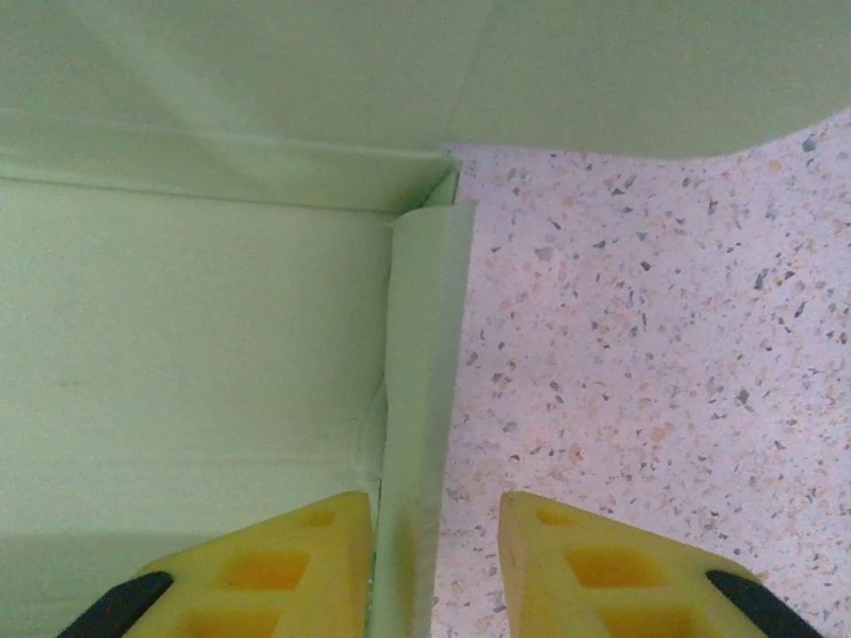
Looking at this photo, what's the depth of the box located at (188, 346)? A rough figure will do.
Answer:
about 4 inches
To center the box located at (188, 346) on the gripper's axis, what sideways and vertical motion is required? A rough figure will do.
Answer:
left: 2 inches and up: 1 inch
